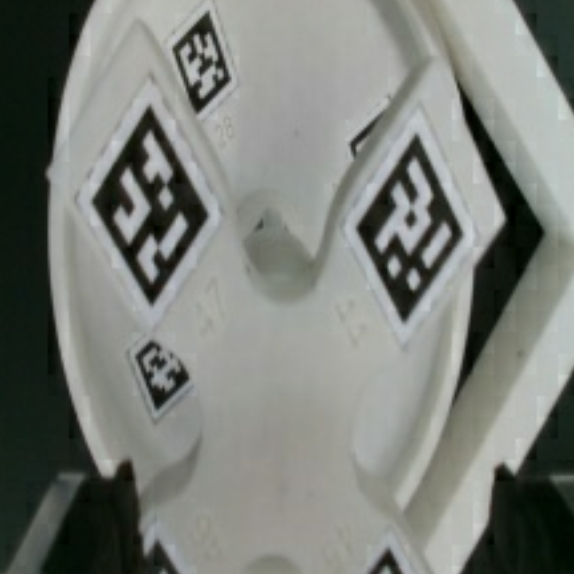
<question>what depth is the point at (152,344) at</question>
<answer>Roughly 21.1cm from the viewpoint.</answer>
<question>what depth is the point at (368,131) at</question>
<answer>Roughly 20.5cm from the viewpoint.</answer>
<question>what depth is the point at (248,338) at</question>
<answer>Roughly 10.4cm from the viewpoint.</answer>
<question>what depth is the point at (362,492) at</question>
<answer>Roughly 11.1cm from the viewpoint.</answer>
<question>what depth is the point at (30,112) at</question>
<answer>Roughly 19.6cm from the viewpoint.</answer>
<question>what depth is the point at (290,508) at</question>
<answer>Roughly 11.1cm from the viewpoint.</answer>
